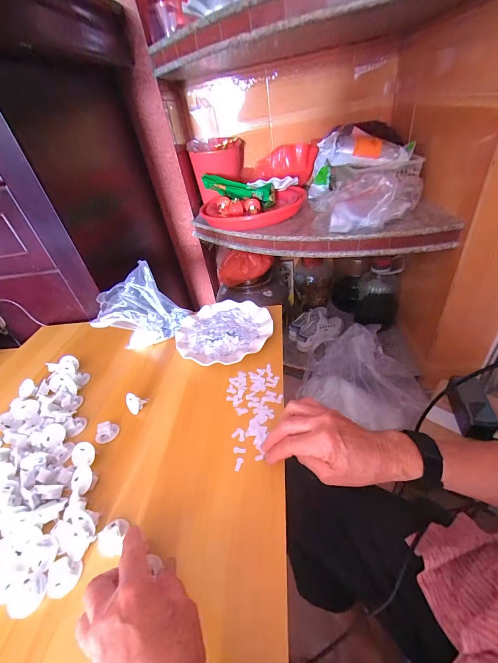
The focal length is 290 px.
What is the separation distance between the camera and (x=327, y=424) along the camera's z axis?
314 millimetres

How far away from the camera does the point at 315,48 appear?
0.87m

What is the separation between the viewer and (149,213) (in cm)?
109.3

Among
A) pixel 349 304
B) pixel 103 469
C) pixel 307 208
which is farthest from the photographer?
pixel 349 304

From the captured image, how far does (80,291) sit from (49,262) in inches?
3.24

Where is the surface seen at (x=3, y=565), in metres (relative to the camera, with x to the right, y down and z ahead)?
(-0.257, 0.247, 0.303)

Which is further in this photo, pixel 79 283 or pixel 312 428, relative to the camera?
pixel 79 283

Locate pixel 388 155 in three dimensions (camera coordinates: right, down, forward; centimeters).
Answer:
(38.6, -48.6, 79.9)

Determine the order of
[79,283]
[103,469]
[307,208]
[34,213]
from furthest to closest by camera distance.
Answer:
[307,208]
[79,283]
[34,213]
[103,469]

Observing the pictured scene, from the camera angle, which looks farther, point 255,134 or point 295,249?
point 255,134

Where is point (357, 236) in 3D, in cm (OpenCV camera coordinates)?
(28.2, -24.6, 74.8)

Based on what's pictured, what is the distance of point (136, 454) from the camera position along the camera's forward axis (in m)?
0.40

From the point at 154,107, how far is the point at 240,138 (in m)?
0.35

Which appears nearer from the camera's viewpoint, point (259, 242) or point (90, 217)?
point (259, 242)

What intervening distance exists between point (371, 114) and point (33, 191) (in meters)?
1.28

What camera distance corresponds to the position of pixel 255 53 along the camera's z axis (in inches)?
34.62

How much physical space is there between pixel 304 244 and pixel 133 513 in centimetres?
72.3

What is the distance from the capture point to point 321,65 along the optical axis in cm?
95.8

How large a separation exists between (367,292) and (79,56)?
1139 millimetres

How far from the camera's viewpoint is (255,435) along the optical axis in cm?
39.0

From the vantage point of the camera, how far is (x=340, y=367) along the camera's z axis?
1004 millimetres

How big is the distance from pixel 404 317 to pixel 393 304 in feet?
0.23

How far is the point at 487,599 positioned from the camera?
0.993ft
